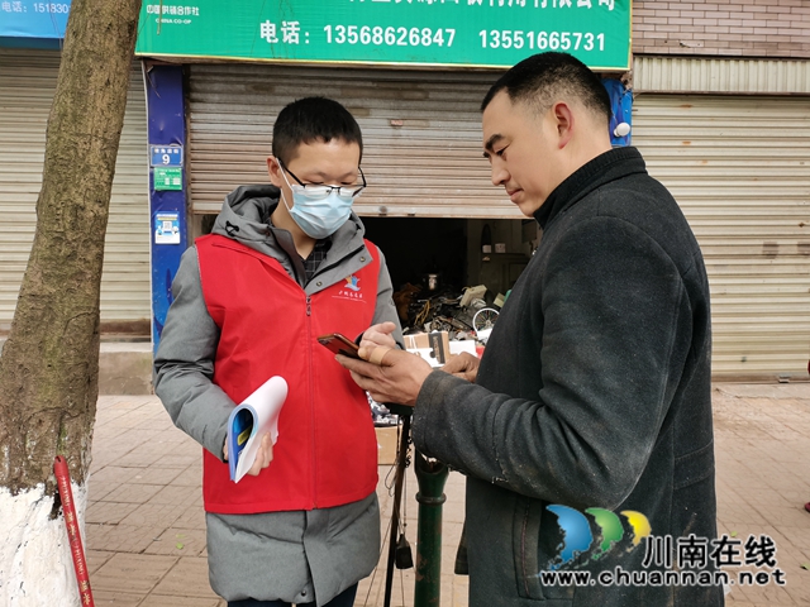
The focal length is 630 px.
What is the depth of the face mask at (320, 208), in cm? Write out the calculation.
Edge pixels: (289, 186), (361, 186)
Physical size ≈ 14.6 cm
Size in pixels = 361 − 289 = 72 px
Distance from the camera = focal length × physical size / size in pixels = 630 × 14.6 / 72 = 127.8 cm
